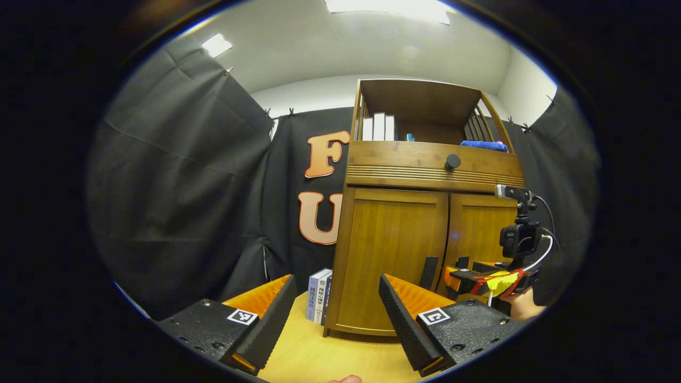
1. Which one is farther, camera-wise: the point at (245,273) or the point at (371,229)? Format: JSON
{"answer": "point at (245,273)"}
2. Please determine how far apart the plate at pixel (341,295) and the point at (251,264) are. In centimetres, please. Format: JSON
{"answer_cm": null}
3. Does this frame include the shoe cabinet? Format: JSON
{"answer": true}
